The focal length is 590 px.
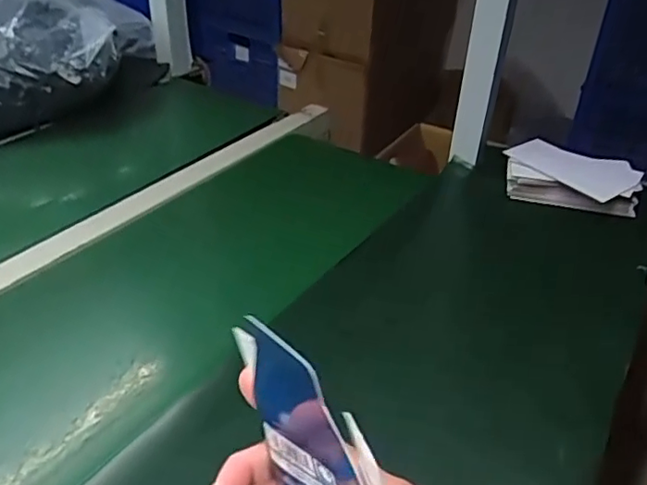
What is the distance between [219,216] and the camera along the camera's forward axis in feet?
2.746

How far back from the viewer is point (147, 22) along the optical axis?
0.962 m

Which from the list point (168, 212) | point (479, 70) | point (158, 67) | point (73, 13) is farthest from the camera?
point (479, 70)

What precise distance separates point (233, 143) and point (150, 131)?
11.02 inches

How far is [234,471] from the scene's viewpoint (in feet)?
0.841

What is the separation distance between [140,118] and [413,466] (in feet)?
2.425

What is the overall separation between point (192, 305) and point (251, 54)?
1.570m

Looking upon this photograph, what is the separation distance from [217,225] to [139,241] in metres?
0.118

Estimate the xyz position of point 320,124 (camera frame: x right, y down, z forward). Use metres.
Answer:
(-0.004, -0.193, 0.962)

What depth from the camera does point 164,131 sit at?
1089 mm

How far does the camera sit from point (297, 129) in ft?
3.145

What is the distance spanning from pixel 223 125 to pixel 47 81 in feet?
1.188

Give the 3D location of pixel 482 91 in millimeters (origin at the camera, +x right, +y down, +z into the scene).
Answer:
(350, -332, 1280)

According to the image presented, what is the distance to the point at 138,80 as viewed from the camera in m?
0.994

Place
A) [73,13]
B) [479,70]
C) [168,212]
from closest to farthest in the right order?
1. [168,212]
2. [73,13]
3. [479,70]

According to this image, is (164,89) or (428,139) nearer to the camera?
(164,89)

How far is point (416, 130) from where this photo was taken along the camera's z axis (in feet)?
4.596

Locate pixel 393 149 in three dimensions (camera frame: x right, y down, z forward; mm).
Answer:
(165, -217, 1368)

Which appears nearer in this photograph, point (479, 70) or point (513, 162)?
point (513, 162)

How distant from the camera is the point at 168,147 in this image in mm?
1113

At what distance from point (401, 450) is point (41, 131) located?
69.4 centimetres

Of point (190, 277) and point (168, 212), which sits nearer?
point (168, 212)

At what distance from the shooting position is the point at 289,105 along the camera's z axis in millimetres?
2251
